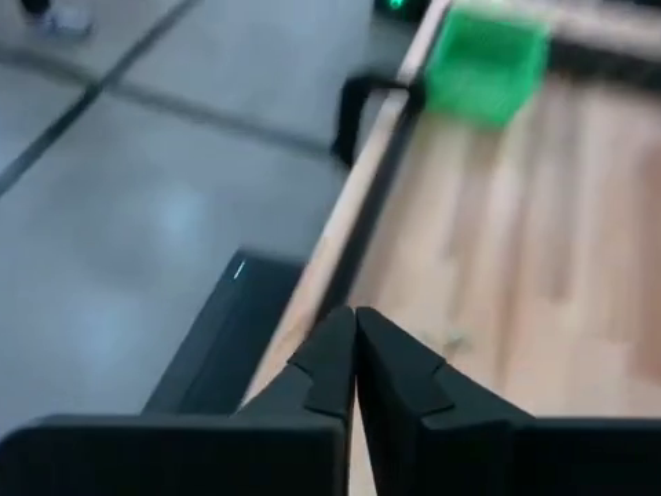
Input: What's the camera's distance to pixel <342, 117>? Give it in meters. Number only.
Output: 0.535
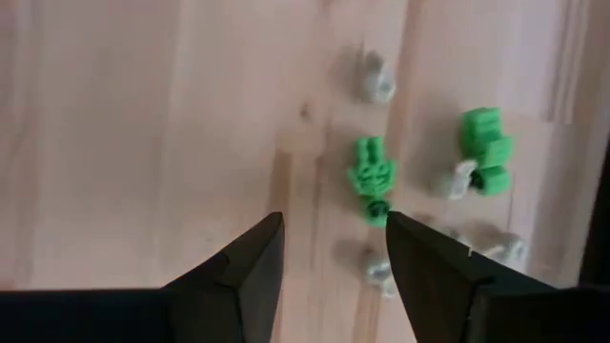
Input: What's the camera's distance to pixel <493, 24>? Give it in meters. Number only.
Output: 0.124
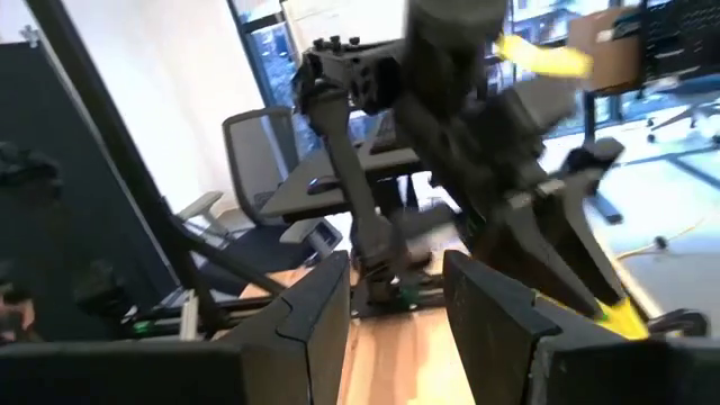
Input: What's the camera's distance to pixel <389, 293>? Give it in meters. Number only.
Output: 0.656
